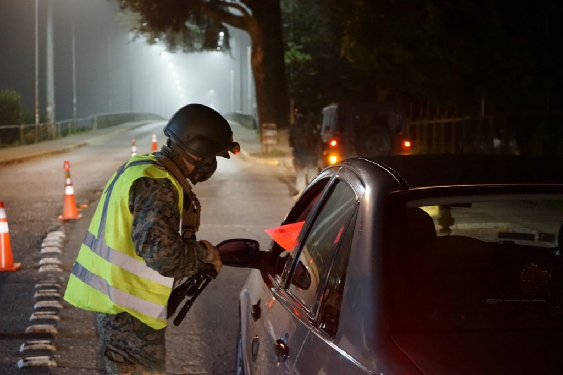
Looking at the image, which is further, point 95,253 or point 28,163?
point 28,163

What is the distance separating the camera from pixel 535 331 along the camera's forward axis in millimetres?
2229

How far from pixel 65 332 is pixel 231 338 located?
1328 millimetres

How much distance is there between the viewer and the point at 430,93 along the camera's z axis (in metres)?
20.2

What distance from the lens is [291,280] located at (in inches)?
126

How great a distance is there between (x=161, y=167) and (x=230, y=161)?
2266 centimetres

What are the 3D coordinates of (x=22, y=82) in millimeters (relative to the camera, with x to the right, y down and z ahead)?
(-17033, -6882, 50062)

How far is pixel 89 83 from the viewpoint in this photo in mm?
66438

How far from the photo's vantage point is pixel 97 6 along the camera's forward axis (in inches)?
2648

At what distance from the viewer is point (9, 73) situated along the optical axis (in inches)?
1892

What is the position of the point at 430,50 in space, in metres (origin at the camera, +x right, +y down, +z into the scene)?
(3.57, -3.27, 18.22)

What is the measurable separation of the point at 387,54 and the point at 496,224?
18219 mm

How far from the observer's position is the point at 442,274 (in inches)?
101

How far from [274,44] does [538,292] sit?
2947 cm

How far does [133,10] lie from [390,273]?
29478 mm

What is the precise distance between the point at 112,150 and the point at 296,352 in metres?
30.8

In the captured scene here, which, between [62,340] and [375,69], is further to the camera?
[375,69]

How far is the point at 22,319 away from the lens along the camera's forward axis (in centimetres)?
646

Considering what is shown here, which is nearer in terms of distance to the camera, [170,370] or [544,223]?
[544,223]

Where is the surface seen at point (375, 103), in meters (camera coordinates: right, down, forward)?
(1.92, -1.72, 15.52)

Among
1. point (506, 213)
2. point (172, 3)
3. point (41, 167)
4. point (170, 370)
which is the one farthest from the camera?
point (172, 3)

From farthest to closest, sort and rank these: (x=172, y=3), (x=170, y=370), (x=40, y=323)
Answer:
1. (x=172, y=3)
2. (x=40, y=323)
3. (x=170, y=370)

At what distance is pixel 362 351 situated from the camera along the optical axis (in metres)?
2.09
